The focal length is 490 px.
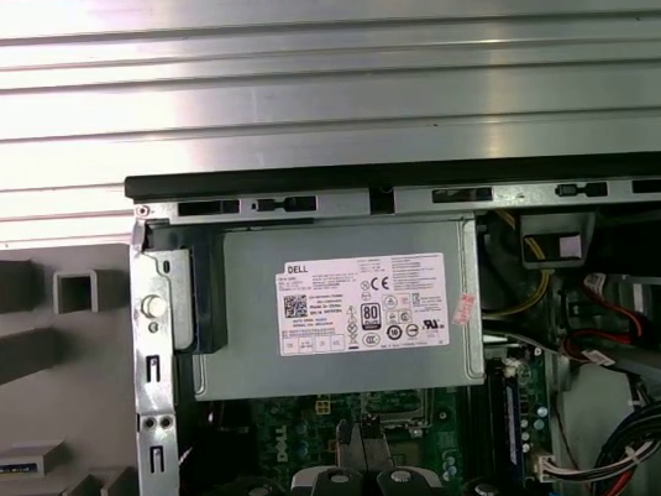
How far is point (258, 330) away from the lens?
0.221 metres

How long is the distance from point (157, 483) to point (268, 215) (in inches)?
4.81

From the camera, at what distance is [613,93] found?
39.1cm

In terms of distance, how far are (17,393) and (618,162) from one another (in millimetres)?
423

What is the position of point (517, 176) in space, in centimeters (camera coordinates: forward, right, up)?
(21.6, 8.3, 3.2)

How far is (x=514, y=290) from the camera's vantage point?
1.232 ft

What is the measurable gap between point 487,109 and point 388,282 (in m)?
0.231

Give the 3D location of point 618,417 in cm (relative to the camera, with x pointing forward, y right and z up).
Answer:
(37.3, 22.3, -13.1)

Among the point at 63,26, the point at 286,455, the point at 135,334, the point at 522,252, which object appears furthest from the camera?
the point at 63,26

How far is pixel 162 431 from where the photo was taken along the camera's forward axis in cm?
20.5

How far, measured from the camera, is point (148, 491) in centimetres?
20.3

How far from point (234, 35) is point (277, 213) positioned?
23.9 cm

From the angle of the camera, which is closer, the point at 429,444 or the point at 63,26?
the point at 429,444

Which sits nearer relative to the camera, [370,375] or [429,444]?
[370,375]

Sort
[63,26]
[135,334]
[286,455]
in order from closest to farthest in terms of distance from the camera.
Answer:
[135,334], [286,455], [63,26]

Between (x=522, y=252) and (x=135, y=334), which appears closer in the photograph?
(x=135, y=334)

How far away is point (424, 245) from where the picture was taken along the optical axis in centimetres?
22.4

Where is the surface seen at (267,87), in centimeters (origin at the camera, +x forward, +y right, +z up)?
(38.7, -5.0, 12.7)

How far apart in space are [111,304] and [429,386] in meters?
0.243

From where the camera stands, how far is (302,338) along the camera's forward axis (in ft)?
0.728

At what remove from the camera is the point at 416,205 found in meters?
0.215

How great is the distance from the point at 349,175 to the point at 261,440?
0.769 feet

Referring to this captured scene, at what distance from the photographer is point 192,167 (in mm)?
383
